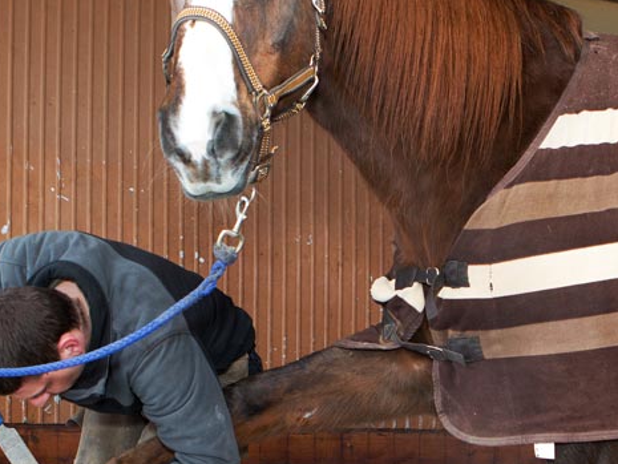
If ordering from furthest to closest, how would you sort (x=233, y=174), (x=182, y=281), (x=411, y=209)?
(x=182, y=281), (x=411, y=209), (x=233, y=174)

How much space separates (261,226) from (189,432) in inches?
96.4

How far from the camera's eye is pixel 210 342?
2.42 m

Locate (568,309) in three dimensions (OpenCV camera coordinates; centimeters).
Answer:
(43, 13, 182)

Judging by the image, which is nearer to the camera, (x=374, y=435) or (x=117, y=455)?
(x=117, y=455)

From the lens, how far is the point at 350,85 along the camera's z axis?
2018mm

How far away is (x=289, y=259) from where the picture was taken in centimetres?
437

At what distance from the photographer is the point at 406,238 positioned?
81.6 inches

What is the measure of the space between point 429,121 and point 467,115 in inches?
2.8

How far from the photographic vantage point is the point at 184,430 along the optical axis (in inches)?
76.1

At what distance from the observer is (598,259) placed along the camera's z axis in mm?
1821

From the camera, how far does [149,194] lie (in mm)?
4146

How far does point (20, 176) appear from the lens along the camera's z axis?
3979 millimetres

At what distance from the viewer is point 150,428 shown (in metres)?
2.11

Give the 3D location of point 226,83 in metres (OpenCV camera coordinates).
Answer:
(-0.13, -0.23, 1.72)

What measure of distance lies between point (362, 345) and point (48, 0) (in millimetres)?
2458

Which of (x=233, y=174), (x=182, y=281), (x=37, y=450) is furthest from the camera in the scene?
(x=37, y=450)

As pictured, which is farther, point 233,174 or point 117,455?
point 117,455

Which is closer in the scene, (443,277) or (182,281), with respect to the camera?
(443,277)

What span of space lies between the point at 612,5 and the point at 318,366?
351 cm

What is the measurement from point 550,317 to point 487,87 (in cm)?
45

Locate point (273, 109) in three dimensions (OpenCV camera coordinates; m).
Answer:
(-0.06, -0.21, 1.85)
